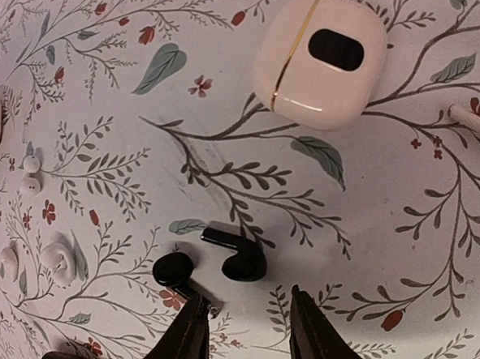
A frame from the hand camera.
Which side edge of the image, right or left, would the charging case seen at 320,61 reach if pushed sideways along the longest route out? left
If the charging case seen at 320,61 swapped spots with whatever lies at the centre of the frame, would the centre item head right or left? right
